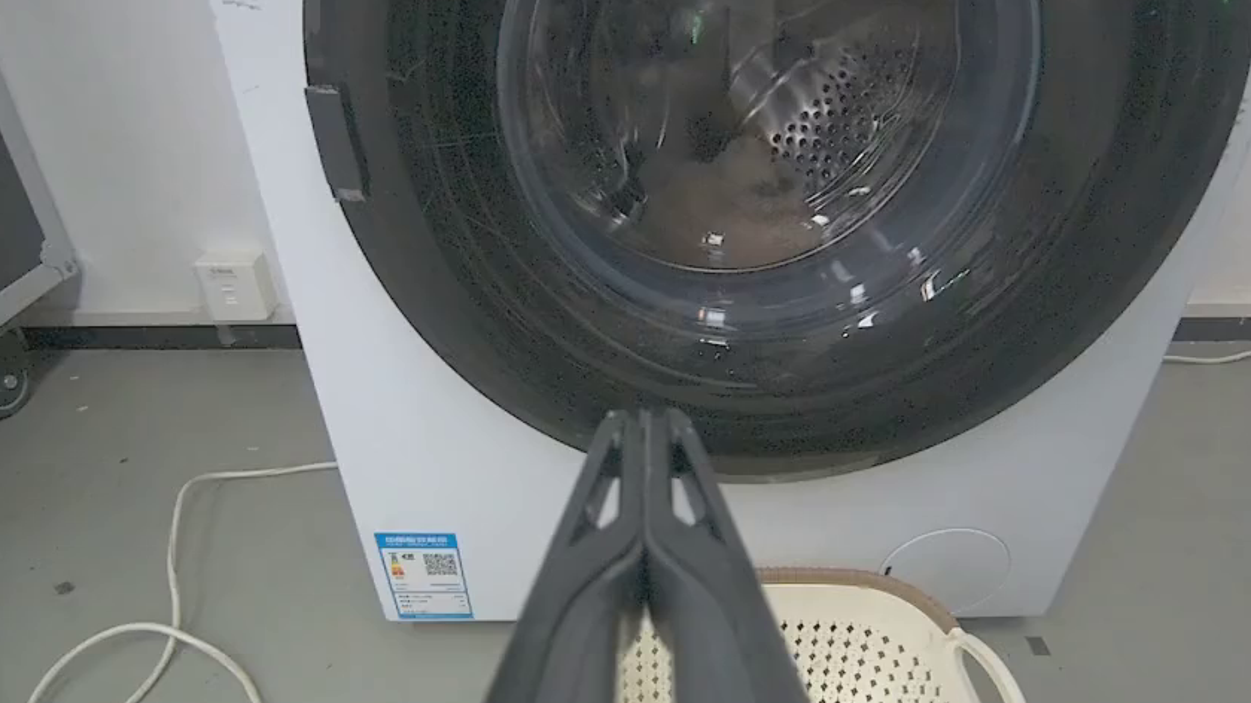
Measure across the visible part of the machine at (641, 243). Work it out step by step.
Real size ≈ 60.6 cm
Edge pixels: (276, 243), (1208, 243)
Size in pixels = 1208 − 276 = 932 px
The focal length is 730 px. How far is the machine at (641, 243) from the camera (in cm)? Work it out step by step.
Depth = focal length × real size / size in pixels = 730 × 60.6 / 932 = 47.5 cm
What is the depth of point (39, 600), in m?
0.738
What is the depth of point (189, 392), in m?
1.064
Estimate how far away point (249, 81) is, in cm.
41.1
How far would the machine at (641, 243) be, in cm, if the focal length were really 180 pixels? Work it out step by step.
Depth = focal length × real size / size in pixels = 180 × 60.6 / 932 = 11.7 cm
